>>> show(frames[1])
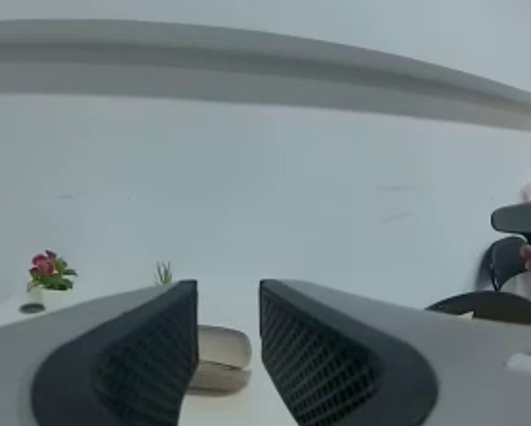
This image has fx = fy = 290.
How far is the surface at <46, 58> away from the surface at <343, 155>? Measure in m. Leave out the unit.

0.997

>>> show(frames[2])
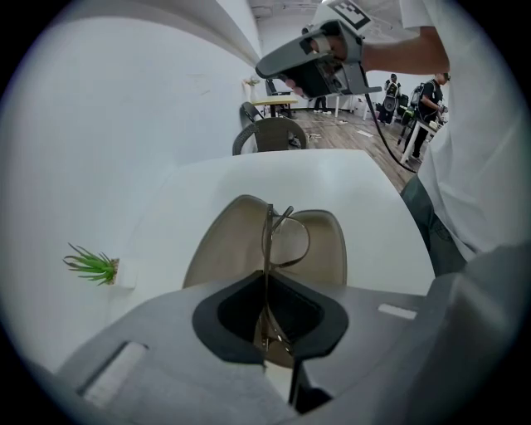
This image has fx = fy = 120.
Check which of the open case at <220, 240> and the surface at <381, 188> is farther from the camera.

surface at <381, 188>

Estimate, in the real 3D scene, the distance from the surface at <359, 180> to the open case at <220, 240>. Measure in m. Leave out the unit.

0.289

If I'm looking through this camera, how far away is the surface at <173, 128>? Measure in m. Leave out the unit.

0.345

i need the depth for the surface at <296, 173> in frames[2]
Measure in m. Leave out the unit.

0.264

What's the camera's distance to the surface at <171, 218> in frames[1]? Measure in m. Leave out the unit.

0.800

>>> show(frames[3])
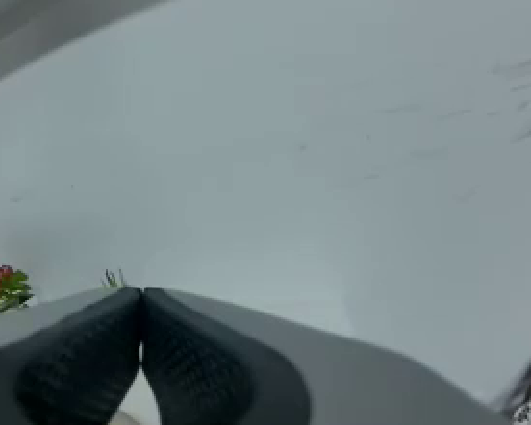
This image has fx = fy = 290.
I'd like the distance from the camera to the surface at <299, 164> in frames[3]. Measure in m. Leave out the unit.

0.486

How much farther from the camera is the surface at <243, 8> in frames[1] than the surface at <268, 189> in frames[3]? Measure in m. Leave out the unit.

0.131

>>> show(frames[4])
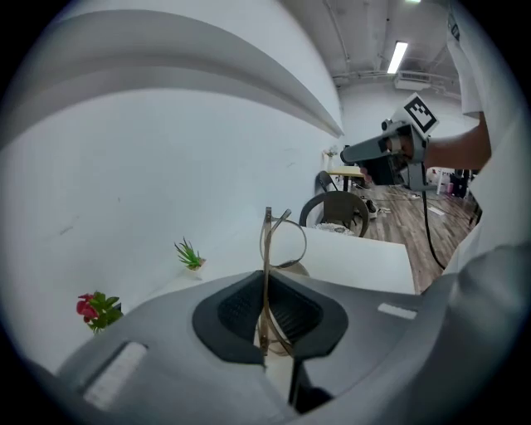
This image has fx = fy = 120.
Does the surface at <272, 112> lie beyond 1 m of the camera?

no

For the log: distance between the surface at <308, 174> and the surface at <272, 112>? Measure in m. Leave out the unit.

0.690

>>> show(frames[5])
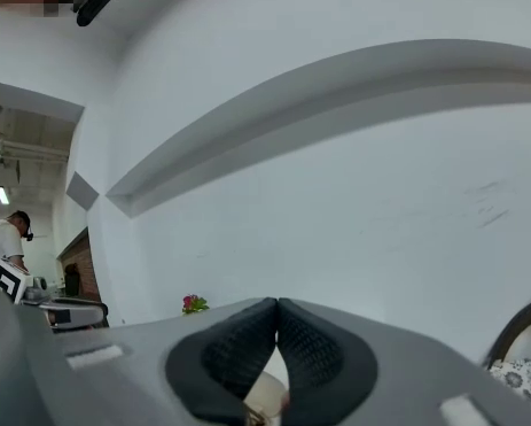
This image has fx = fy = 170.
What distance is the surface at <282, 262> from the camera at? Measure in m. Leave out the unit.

0.567

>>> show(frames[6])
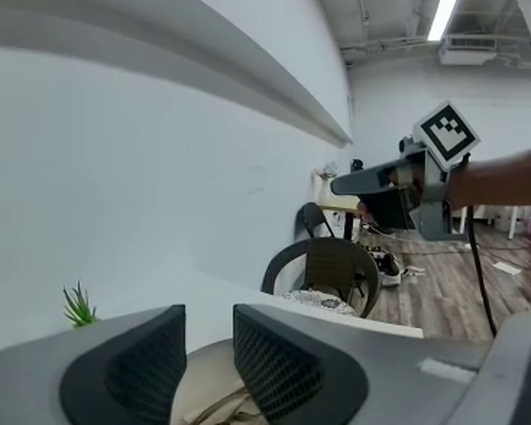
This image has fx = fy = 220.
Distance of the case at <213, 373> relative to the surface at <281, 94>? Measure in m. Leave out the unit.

1.333

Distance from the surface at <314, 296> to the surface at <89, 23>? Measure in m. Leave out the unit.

1.381

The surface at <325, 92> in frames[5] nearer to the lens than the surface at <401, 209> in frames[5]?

no

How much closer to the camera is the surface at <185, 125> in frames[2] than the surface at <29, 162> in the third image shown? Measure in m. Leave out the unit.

0.076

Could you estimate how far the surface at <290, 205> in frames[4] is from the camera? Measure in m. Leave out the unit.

0.935

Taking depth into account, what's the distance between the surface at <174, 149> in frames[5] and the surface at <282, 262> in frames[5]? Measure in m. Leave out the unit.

0.617

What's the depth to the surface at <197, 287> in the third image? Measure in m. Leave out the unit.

0.550

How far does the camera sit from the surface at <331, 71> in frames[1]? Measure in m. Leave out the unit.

0.908

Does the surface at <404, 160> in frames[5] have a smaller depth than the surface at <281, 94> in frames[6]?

yes

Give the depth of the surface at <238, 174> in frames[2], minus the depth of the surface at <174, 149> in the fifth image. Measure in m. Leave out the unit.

-0.366

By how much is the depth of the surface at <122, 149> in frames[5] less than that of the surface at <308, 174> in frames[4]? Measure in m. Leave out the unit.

0.416

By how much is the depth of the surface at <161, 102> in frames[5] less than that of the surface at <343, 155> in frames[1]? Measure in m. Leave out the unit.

0.340

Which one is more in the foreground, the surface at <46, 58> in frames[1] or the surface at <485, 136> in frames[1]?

surface at <46, 58> in frames[1]

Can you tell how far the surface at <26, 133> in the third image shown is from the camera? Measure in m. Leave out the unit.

0.459

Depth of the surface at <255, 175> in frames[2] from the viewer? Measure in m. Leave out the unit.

0.279

